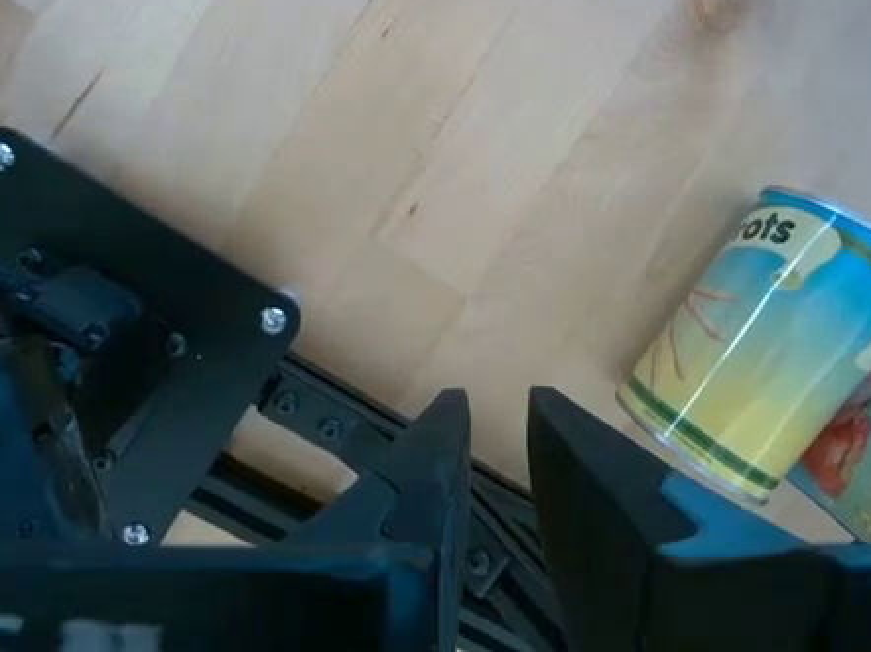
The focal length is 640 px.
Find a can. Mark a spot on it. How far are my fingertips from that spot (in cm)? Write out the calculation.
Where the fingertips would meet: pixel (490, 415), depth ≈ 11.0 cm
Can: pixel (812, 288), depth ≈ 20.8 cm
Ahead = object depth - fingertip depth = 20.8 - 11.0 = 9.8 cm
Right of the fingertips ≈ 11.5 cm
Down from the fingertips ≈ -2.4 cm
Total distance = sqrt(ahead^2 + right^2 + down^2) = sqrt(9.8^2 + 11.5^2 + (-2.4)^2) = 15.3 cm
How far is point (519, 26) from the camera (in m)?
0.24
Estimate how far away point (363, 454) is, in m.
0.25
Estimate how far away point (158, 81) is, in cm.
23.2
